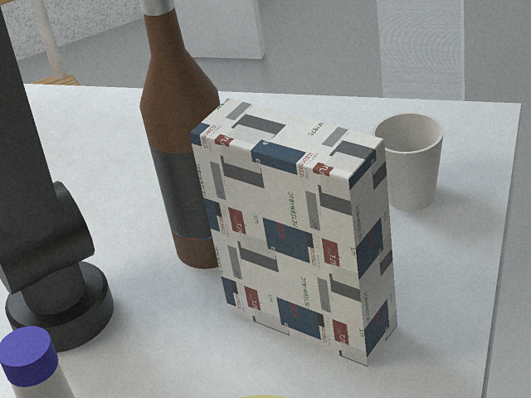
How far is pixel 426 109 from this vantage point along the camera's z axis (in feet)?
3.918

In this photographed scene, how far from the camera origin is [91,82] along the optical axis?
3176 millimetres

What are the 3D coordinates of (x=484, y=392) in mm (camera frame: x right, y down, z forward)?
(192, 170, 864)

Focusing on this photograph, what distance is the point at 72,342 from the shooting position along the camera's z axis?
3.116 feet

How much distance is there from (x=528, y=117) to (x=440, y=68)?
0.350 meters

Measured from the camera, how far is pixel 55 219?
89.7 cm

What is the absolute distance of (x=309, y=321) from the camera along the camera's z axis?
902 mm

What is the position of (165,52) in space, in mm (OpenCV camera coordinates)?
(-90, -132, 888)

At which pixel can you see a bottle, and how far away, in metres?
[169,127], 0.913 metres

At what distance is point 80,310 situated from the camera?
95.0 centimetres

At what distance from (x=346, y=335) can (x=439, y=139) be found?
242mm

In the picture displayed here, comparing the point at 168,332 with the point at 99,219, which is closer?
the point at 168,332

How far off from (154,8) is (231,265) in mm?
245

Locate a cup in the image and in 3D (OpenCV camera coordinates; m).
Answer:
[411,167], at (0.148, -0.033, 1.004)

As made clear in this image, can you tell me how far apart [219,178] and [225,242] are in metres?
0.078

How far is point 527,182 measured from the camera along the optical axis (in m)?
2.504

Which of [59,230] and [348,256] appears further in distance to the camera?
[59,230]

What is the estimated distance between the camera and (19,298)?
3.201ft

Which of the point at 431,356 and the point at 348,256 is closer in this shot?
the point at 348,256
